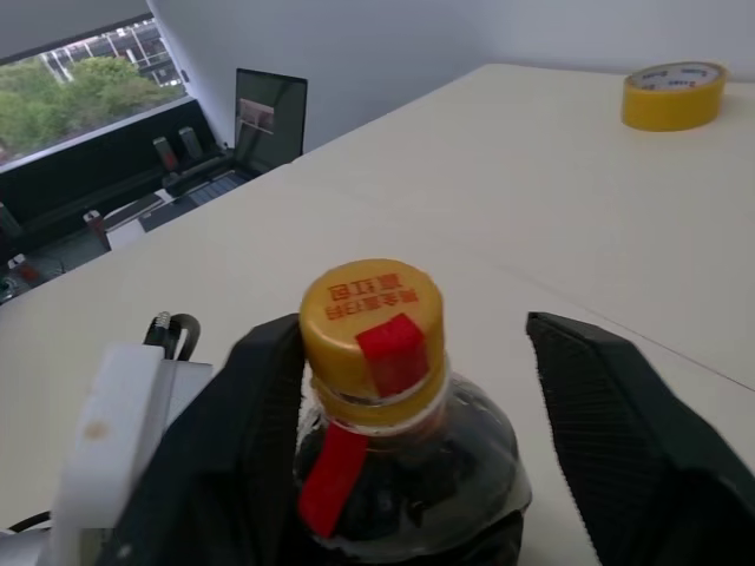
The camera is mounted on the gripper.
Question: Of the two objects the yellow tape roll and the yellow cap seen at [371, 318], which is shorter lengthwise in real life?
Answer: The yellow cap.

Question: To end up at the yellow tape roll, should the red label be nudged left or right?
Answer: Right.

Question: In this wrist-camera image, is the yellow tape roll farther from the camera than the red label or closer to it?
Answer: Farther.

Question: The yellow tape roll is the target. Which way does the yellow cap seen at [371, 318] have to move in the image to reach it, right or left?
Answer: Right.

